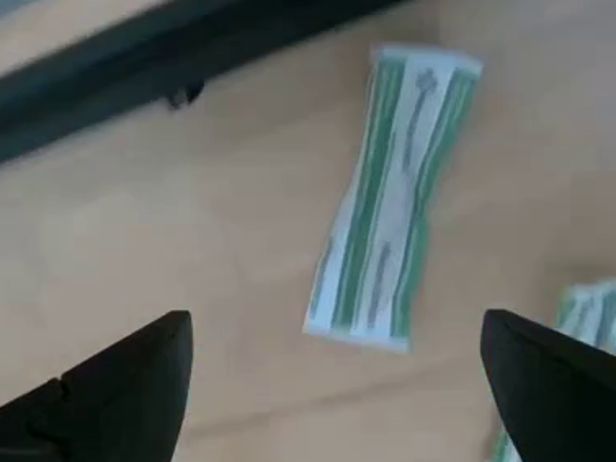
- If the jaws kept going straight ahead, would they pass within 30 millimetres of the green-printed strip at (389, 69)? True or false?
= false
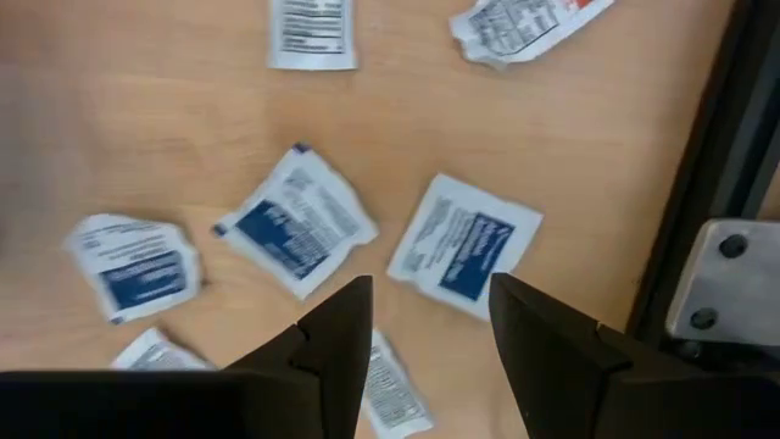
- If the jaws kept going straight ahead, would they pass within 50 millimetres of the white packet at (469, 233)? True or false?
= true
